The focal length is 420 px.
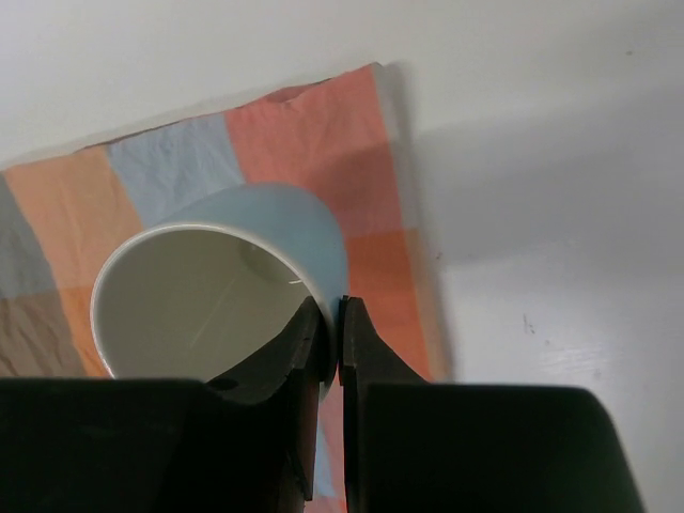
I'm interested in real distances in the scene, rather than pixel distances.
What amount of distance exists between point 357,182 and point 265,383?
205 mm

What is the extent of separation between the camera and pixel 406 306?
0.275 meters

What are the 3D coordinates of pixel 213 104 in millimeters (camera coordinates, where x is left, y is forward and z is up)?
(96, 290, 104)

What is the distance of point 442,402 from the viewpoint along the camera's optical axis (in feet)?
0.107

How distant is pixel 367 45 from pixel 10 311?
0.377 metres

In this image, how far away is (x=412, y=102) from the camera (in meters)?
0.262

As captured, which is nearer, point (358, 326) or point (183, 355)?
point (358, 326)

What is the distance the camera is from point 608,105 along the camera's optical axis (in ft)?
0.779

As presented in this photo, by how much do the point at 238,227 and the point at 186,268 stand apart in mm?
60

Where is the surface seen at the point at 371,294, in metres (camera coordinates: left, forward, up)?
(-0.013, 0.281, -0.027)

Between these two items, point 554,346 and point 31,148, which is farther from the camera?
point 31,148

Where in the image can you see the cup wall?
(204, 290)

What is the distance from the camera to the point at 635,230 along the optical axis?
247mm

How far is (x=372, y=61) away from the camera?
26.2 centimetres

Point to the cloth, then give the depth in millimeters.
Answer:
[161,160], 301 millimeters

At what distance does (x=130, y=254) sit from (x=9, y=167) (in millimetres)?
298

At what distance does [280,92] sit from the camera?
0.275m

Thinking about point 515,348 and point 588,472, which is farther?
point 515,348

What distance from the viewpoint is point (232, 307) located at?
7.94 inches
